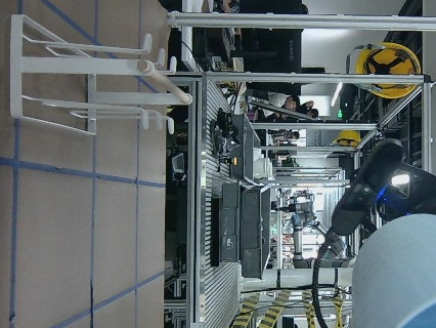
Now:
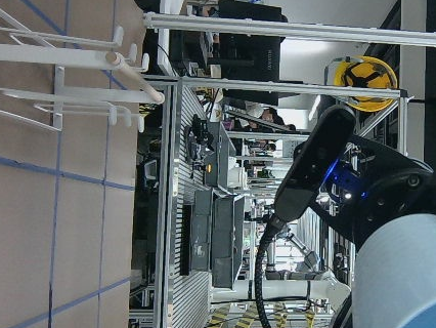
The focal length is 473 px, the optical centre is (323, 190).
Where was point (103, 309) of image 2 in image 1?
[141, 302]
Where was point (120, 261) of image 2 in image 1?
[154, 257]
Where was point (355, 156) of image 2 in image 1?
moved
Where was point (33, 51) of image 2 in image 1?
[69, 62]
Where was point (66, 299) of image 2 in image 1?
[106, 295]
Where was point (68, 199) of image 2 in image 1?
[104, 200]
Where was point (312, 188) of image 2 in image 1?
moved
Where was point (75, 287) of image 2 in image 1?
[114, 283]
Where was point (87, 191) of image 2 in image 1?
[121, 190]
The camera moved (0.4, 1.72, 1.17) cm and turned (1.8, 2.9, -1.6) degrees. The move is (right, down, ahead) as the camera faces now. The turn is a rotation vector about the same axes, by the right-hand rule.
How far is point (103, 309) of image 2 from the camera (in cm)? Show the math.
Match in image 1: (141, 302)
Lens distortion: small
With the camera's turn undone = (141, 302) rotated by (-1.8, -2.9, 1.6) degrees = (108, 315)
Shift in y = 315 - 309 = 6 px, too small to triangulate
Depth by eye ~ 106.5 cm
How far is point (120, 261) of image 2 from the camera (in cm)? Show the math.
Match in image 1: (154, 257)
Lens distortion: small
With the camera's turn undone = (154, 257) rotated by (-1.8, -2.9, 1.6) degrees = (124, 269)
Shift in y = 269 - 261 = 8 px, too small to triangulate
Depth by eye ~ 117.3 cm
